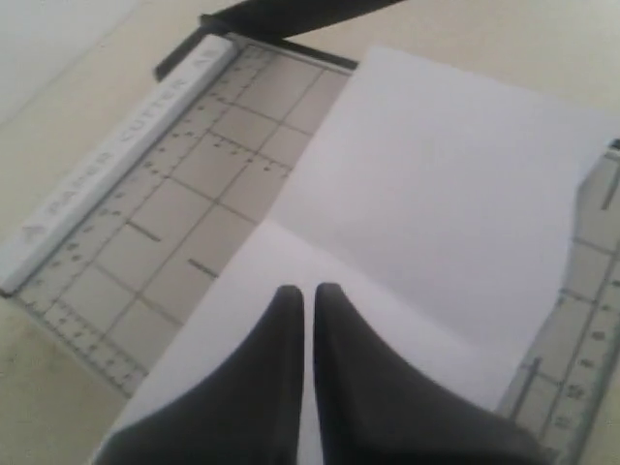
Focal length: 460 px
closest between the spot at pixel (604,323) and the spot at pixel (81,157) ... The spot at pixel (604,323)
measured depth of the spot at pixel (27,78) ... 32.4 centimetres
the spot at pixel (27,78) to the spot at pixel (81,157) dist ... 8.8 centimetres
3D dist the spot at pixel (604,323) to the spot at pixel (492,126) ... 8.2 centimetres
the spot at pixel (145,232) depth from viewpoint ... 20.0 centimetres
